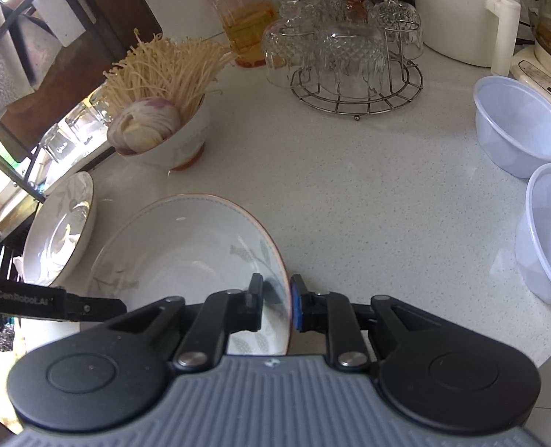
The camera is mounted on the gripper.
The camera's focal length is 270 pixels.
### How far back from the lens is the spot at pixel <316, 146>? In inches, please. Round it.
about 10 inches

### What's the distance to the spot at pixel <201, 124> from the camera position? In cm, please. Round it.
about 25 centimetres

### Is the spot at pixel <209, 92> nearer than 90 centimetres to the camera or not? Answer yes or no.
yes

